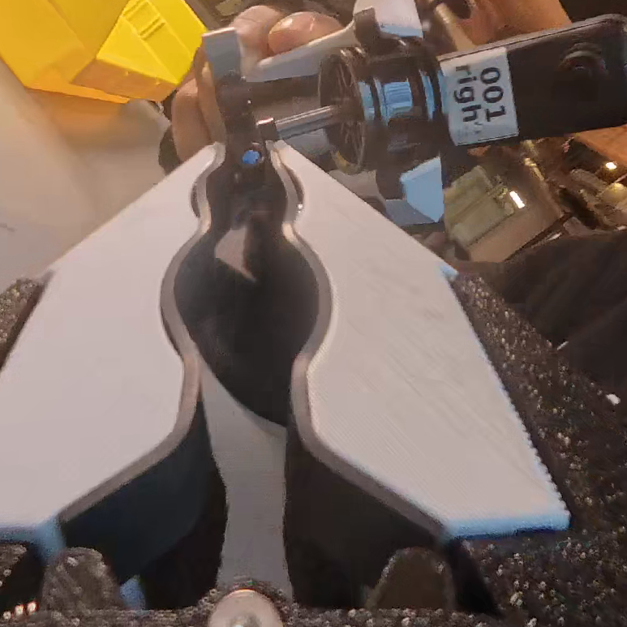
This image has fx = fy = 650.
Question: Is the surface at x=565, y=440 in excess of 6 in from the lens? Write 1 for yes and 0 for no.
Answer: 0

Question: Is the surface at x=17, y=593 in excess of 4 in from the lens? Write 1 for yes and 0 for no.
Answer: 0

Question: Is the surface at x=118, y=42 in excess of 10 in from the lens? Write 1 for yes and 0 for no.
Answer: 1

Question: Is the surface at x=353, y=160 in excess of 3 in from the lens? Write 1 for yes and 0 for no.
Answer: 1

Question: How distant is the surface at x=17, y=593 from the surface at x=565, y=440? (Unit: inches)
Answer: Straight line: 2.3 in.

